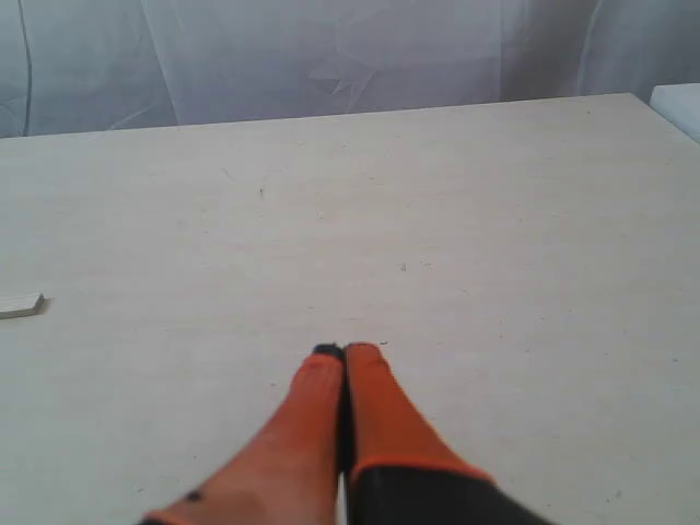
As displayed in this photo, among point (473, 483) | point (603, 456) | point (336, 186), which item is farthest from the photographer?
point (336, 186)

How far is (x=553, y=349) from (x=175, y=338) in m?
0.250

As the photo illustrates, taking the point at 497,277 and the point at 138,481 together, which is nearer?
the point at 138,481

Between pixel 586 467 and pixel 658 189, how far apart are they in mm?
295

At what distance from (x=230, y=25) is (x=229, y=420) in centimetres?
54.8

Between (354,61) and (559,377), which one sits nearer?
(559,377)

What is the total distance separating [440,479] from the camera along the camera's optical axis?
69 mm

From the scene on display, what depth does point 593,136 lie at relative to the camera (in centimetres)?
56.5

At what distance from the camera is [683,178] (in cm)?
48.5

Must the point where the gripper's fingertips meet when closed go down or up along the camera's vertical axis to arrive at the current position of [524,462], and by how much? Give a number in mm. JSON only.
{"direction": "down", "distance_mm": 83}

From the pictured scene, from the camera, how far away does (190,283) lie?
0.418m

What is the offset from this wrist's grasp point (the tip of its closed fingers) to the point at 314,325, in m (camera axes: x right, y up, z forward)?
(-0.023, -0.027, 0.252)

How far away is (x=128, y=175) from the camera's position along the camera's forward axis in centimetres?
57.0

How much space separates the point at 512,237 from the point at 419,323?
123 millimetres

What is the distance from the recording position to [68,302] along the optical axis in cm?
41.2

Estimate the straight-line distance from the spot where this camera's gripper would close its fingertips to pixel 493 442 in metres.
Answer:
0.203

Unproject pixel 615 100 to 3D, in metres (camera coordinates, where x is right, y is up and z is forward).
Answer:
(0.309, 0.162, 0.630)

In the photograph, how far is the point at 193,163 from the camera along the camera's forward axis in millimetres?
583

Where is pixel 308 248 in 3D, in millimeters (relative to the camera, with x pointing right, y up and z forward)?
(-33, -7, 443)

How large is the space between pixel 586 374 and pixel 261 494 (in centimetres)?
30.4

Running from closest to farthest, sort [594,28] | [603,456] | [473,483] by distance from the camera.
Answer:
1. [473,483]
2. [603,456]
3. [594,28]

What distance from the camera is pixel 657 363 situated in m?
0.326

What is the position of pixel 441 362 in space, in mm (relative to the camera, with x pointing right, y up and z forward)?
(58, -77, 338)

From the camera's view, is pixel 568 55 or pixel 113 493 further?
pixel 568 55

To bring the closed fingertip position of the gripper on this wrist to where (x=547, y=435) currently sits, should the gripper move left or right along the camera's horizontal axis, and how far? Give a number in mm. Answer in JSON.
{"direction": "right", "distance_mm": 108}

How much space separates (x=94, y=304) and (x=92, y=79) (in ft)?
1.532

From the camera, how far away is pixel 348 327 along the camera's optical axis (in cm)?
36.8
